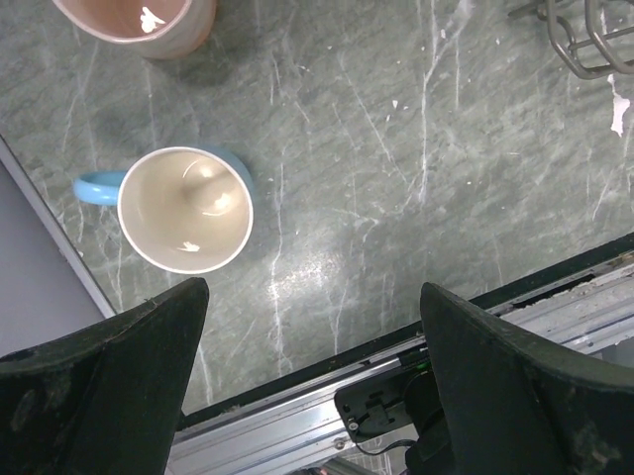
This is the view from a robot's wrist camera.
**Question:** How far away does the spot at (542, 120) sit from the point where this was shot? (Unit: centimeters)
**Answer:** 34.9 centimeters, roughly.

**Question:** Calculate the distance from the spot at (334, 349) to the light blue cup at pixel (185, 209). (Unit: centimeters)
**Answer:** Around 20.3 centimeters.

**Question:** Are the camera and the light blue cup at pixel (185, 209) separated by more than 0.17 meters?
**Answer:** yes

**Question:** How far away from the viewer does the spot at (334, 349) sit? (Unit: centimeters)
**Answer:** About 40.1 centimeters from the camera.

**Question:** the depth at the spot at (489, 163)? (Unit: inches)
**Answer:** About 14.1 inches from the camera.

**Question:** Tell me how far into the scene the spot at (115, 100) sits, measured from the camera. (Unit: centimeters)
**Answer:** The depth is 31.2 centimeters.

